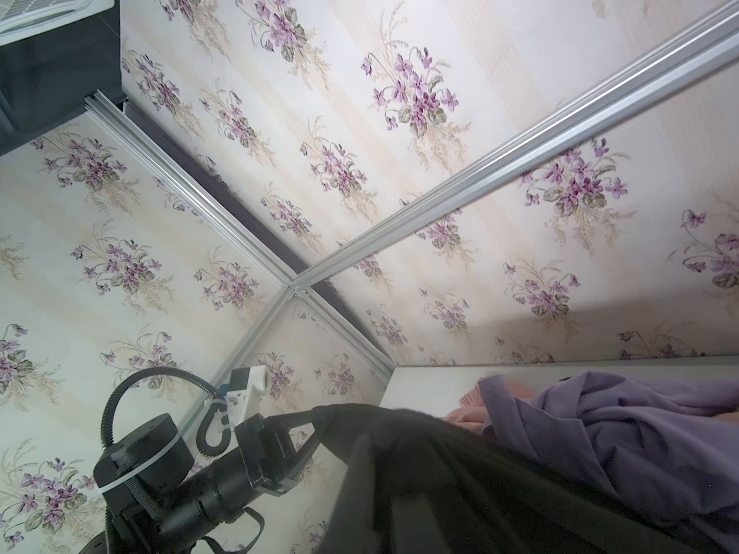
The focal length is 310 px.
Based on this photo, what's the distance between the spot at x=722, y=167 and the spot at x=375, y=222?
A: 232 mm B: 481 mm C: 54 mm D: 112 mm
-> B
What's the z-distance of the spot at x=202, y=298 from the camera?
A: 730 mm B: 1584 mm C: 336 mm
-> A
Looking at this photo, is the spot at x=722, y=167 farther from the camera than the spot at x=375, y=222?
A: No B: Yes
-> A
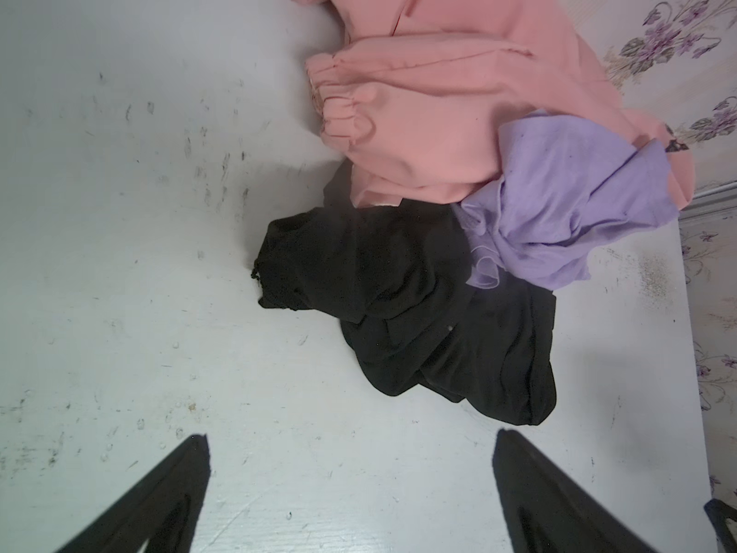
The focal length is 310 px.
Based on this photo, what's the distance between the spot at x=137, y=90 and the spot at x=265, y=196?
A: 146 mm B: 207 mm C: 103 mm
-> C
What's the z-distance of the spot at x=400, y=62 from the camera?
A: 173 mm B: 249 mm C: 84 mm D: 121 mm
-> B
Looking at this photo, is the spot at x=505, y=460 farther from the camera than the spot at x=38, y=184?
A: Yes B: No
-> B
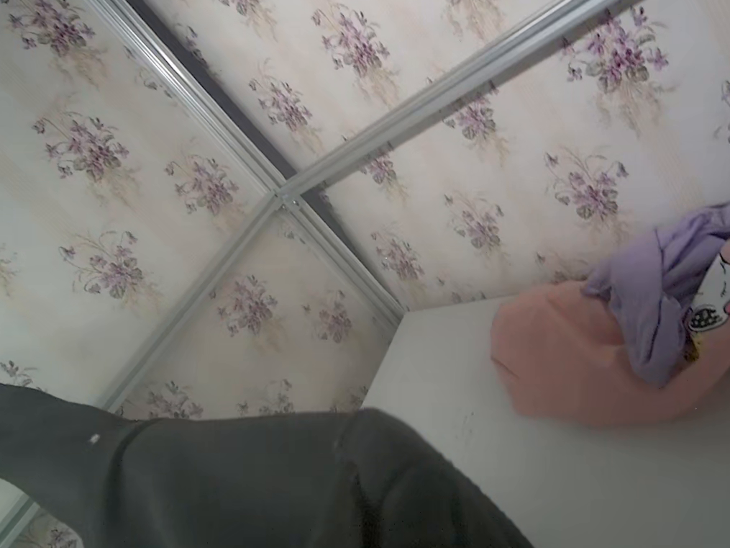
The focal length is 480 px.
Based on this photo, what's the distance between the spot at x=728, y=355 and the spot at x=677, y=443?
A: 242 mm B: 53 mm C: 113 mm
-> C
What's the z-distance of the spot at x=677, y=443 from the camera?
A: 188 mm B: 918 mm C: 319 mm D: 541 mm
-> D
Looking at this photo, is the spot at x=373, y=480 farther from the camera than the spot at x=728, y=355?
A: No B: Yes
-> A
